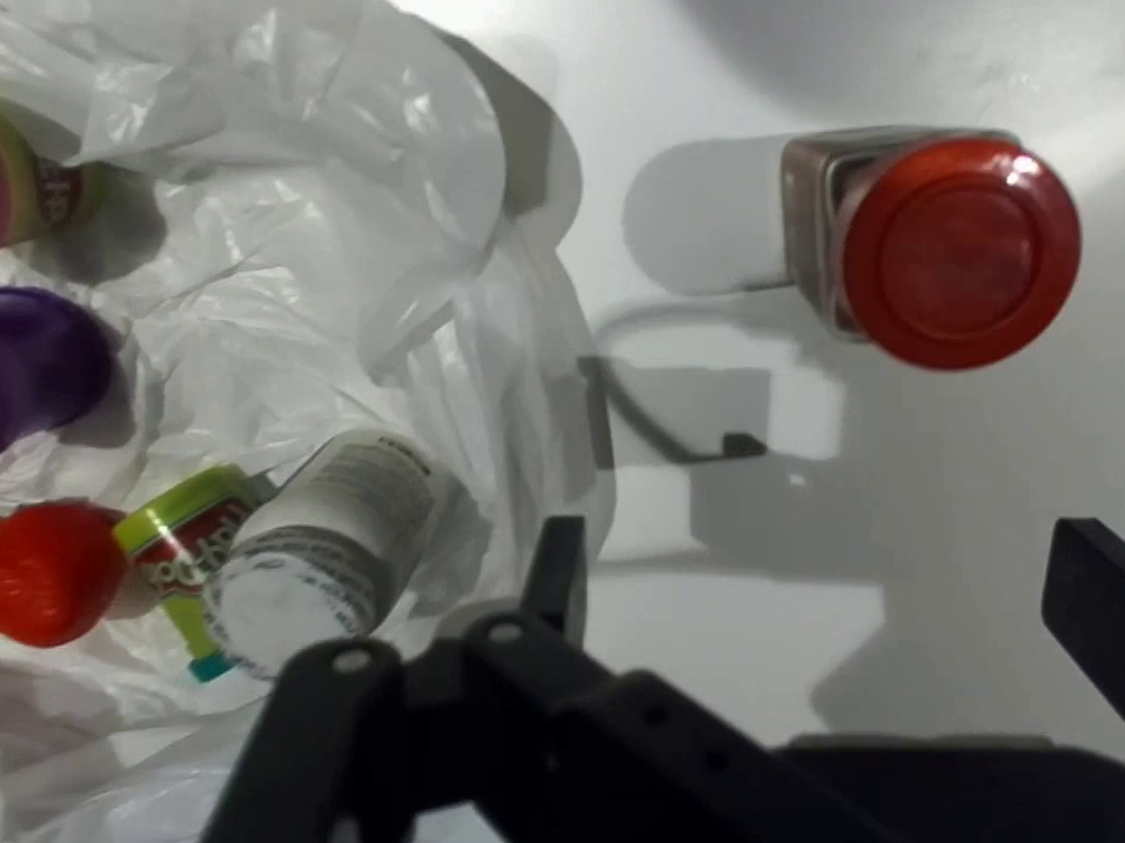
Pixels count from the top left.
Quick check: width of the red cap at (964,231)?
1.7 inches
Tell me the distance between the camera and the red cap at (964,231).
6.2 inches
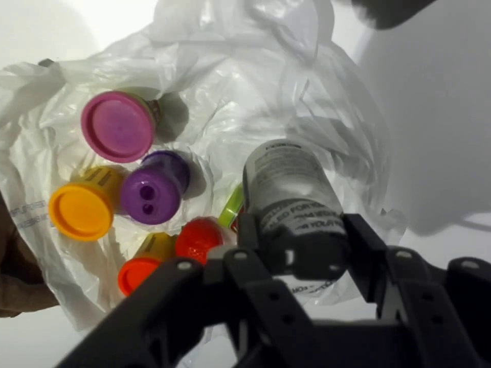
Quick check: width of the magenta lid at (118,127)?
2.0 inches
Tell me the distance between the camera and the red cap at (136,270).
12.8 inches
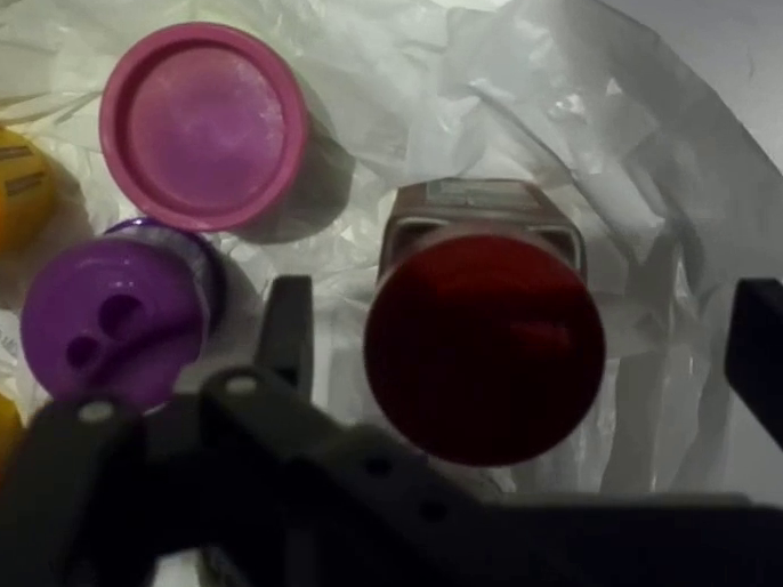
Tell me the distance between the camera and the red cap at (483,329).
5.8 inches
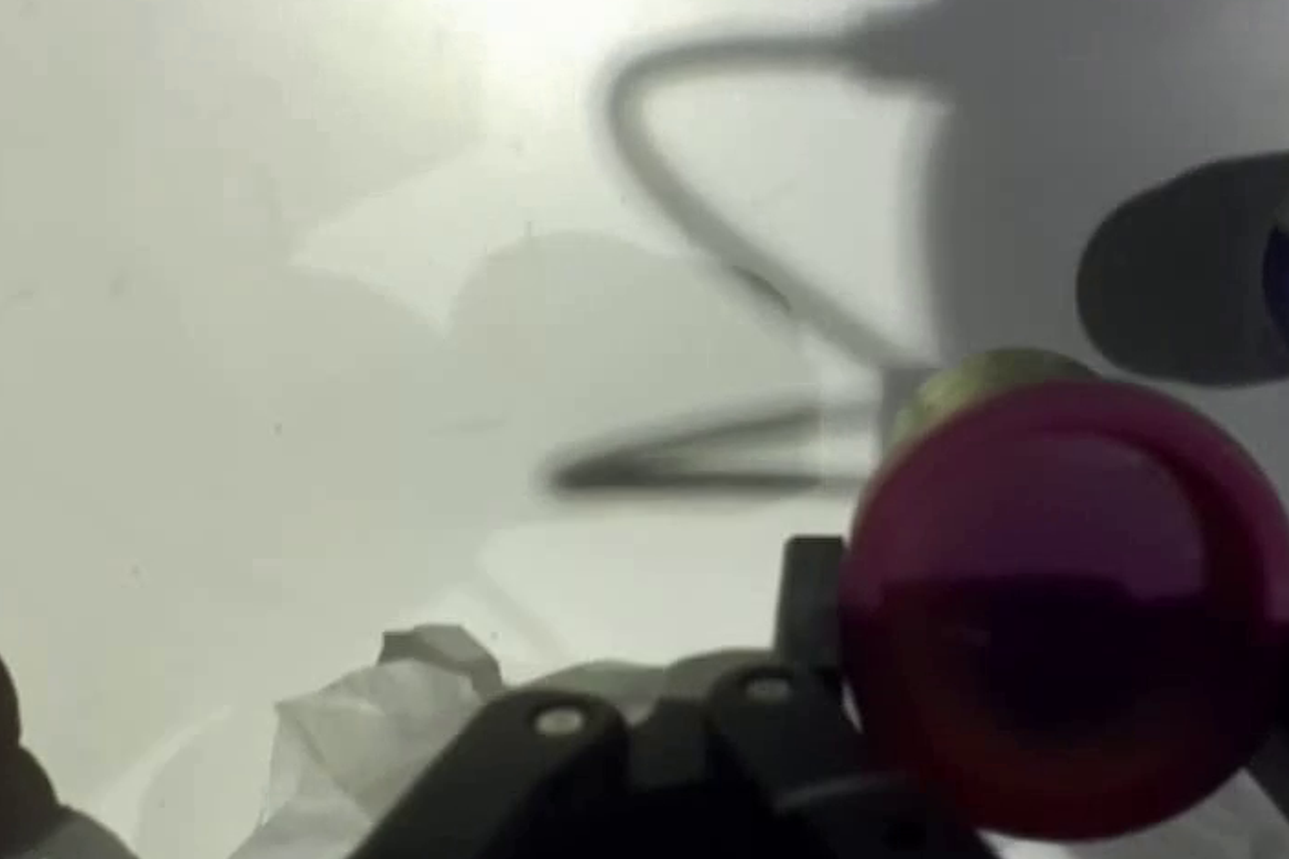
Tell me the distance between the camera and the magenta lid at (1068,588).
6.0 inches
